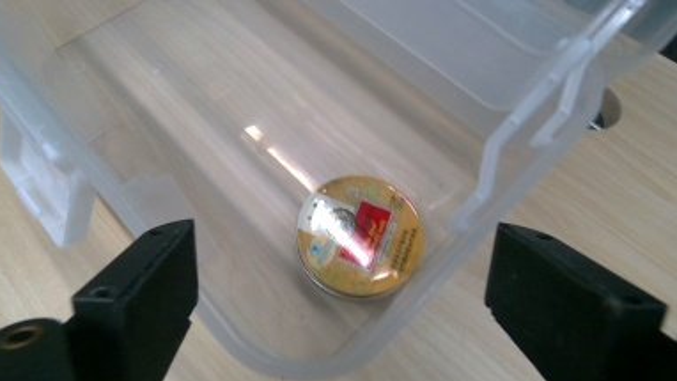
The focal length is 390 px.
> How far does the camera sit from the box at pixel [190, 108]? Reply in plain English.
That's 27.8 cm.
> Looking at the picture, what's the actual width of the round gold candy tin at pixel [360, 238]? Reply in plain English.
That'd be about 6.9 cm.
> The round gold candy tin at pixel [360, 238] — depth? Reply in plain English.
Approximately 21.4 cm.
